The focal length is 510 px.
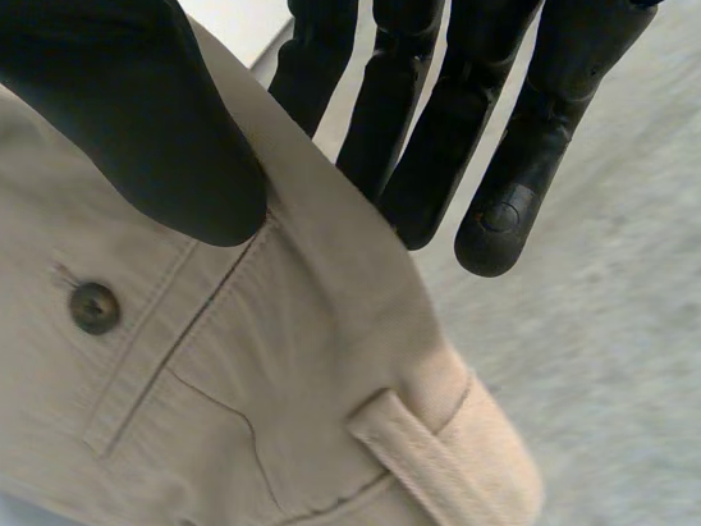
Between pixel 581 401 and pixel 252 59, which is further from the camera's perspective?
pixel 252 59

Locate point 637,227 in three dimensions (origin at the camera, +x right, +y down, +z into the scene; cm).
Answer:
(34.7, -4.3, 61.8)

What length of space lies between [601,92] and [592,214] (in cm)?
15.9

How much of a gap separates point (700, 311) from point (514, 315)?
205 mm

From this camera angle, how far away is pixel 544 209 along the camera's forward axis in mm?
679

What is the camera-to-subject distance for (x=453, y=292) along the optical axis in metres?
0.733

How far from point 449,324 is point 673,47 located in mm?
444

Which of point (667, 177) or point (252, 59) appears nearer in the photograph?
point (667, 177)

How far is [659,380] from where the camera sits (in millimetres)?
591

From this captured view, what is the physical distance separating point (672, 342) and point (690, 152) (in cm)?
22.2

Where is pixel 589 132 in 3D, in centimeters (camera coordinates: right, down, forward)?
(30.8, -16.9, 65.8)

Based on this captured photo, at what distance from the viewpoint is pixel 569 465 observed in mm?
630

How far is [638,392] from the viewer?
1.970 feet

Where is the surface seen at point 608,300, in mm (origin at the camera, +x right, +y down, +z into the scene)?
(316, 46, 627)

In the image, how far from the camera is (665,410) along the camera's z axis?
58.4 cm

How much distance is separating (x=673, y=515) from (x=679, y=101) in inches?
18.74

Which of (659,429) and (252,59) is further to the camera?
(252,59)

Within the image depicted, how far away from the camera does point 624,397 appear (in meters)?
0.607

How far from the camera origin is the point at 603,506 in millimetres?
608

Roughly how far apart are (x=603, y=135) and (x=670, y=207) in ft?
0.401

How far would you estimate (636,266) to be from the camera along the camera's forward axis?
61.4 cm
